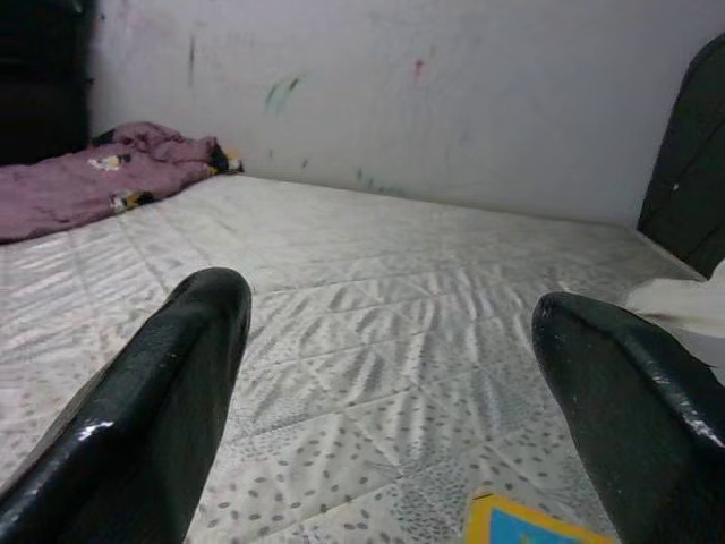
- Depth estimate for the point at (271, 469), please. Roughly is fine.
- approx. 38 centimetres
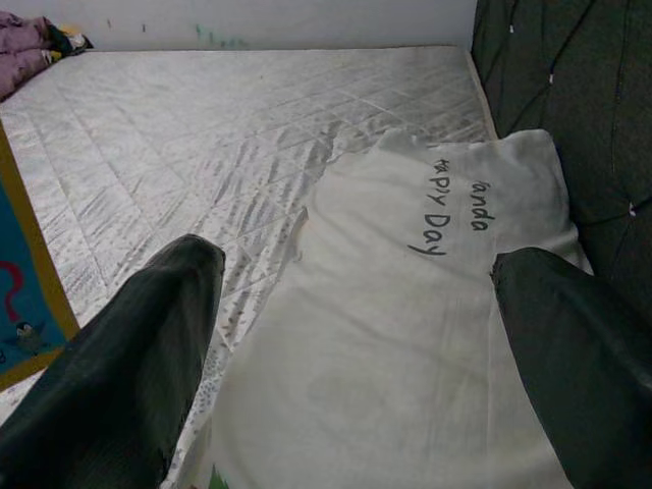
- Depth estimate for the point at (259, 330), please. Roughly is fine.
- approx. 37 centimetres
